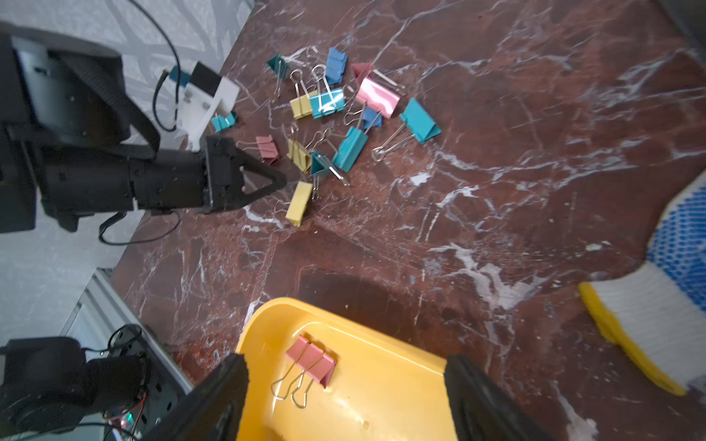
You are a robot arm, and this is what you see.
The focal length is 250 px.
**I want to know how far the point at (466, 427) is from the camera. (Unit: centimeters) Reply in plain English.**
Along the camera's viewing axis, the point at (466, 427) is 8.1 cm out.

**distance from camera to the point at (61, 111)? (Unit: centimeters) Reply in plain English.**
The depth of the point at (61, 111) is 17.0 cm.

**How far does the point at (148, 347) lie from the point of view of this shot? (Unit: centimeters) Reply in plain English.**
The point at (148, 347) appears at a camera distance of 39.2 cm.

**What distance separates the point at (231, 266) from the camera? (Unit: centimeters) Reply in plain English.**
The range from the camera to the point at (231, 266) is 37.2 cm.

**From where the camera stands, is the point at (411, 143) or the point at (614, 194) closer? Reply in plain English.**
Between the point at (614, 194) and the point at (411, 143), the nearer to the camera turns out to be the point at (614, 194).

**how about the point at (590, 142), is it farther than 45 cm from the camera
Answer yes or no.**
No

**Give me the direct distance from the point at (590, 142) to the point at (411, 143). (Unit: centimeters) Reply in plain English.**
The distance separating the point at (590, 142) and the point at (411, 143) is roughly 16.3 cm.

